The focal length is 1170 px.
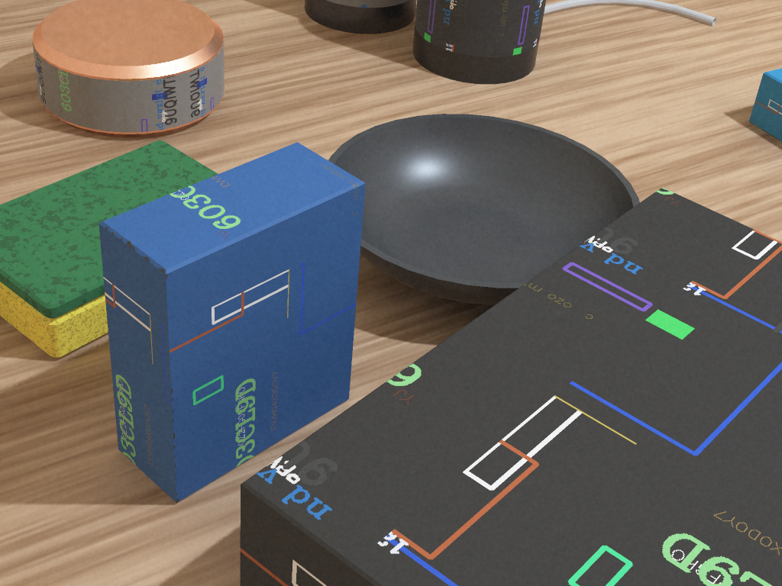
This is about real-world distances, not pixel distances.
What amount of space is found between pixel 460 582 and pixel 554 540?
2.7 cm

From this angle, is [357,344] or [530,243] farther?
[530,243]

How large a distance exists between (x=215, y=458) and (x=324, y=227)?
79mm

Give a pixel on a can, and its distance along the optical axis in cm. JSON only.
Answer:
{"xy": [129, 66], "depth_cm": 49.9}

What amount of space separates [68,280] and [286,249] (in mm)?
103

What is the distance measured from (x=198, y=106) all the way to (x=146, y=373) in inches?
8.78

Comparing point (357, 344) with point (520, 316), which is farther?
point (357, 344)

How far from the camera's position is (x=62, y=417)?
0.376 meters

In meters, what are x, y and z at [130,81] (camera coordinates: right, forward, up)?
(-0.112, 0.499, 0.091)

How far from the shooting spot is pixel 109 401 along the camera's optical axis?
38.4cm

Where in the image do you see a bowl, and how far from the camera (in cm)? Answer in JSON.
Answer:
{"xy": [477, 201], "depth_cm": 49.2}

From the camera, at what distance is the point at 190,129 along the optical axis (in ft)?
1.738

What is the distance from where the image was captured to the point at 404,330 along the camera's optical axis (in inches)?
16.77

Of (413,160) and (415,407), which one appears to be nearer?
(415,407)

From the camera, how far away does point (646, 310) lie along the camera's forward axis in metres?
0.354

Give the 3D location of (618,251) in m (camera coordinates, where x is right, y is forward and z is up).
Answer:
(0.074, 0.379, 0.014)

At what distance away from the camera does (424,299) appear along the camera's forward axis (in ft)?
1.449

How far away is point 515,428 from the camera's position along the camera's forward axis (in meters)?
0.308

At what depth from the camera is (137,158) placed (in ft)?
1.511
